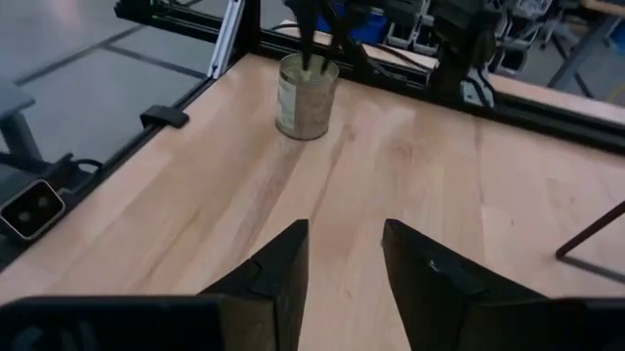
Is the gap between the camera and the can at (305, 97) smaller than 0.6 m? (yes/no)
yes
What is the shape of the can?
The can is cylindrical.
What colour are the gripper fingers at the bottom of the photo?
The gripper fingers are black.
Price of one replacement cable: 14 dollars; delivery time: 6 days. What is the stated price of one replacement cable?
The stated price of one replacement cable is 14 dollars.
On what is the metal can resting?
On the wooden tabletop.
